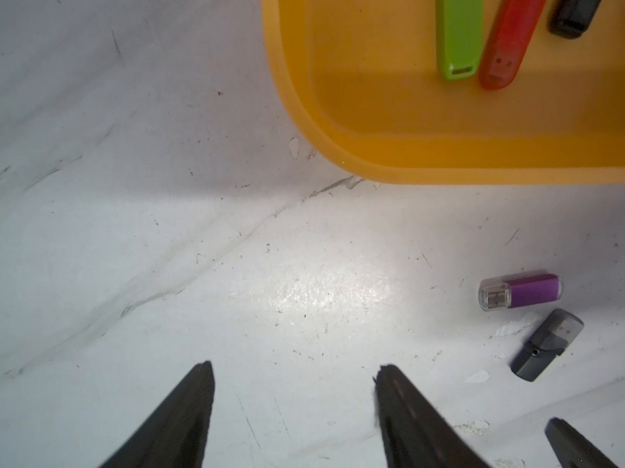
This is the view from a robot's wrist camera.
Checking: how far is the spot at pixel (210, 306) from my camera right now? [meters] 0.181
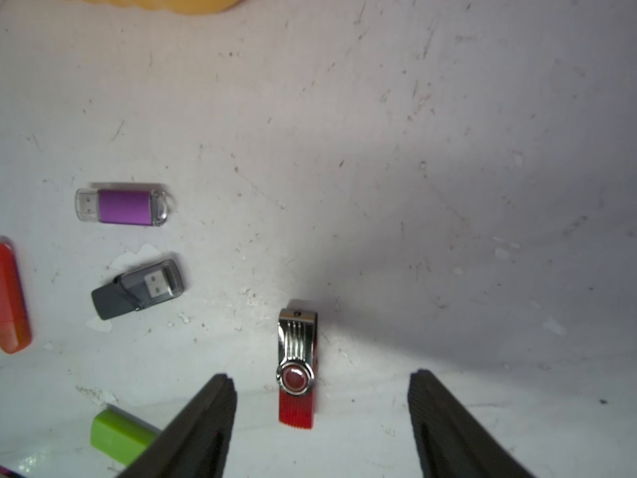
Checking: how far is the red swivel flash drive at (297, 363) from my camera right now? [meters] 0.130
